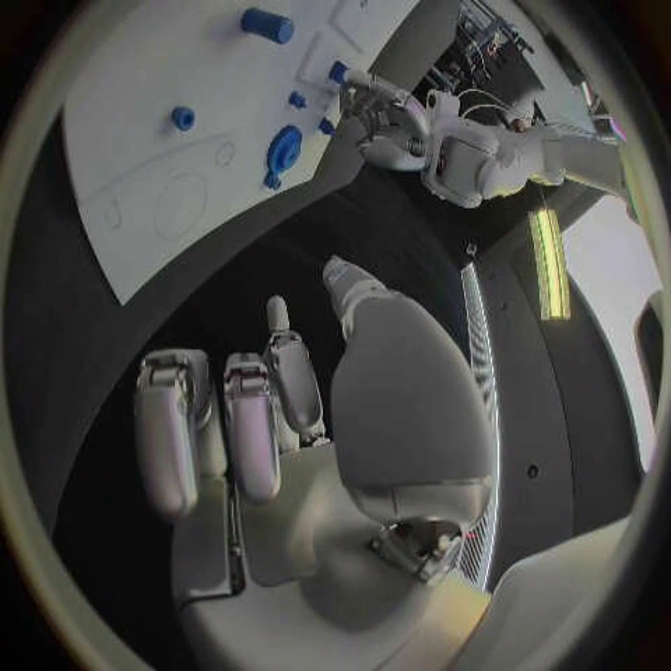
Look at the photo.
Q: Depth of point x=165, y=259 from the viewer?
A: ~15.9 cm.
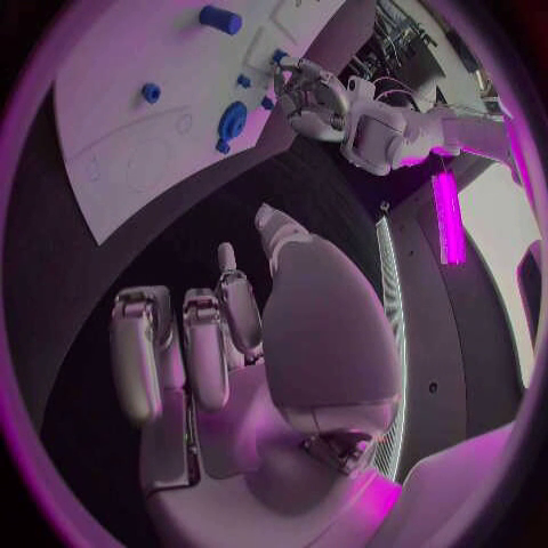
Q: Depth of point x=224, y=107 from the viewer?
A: ~17.8 cm.
